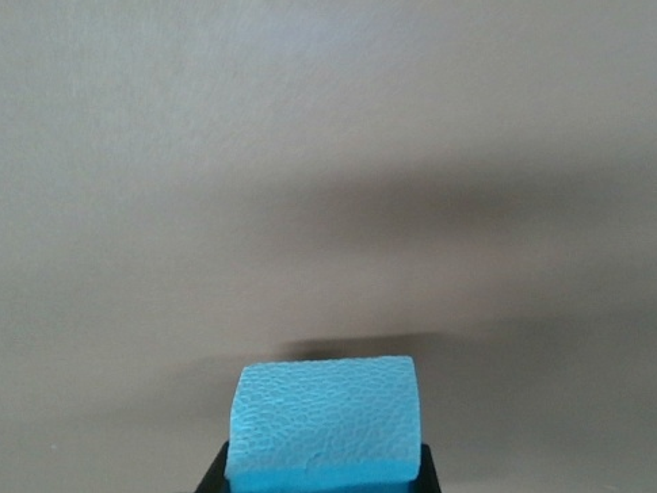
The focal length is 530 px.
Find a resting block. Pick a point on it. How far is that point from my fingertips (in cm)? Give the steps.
Where the fingertips would meet: at (329, 472), depth ≈ 16.4 cm
Resting block: at (323, 467), depth ≈ 14.1 cm
Ahead = object depth − fingertip depth = 14.1 − 16.4 = -2.3 cm
Right of the fingertips ≈ 0.0 cm
Down from the fingertips ≈ -0.9 cm
Total distance = √(ahead² + right² + down²) = √((-2.3)² + 0.0² + (-0.9)²) = 2.5 cm
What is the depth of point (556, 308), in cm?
22.1
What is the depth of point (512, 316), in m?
0.22
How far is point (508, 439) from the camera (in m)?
0.24
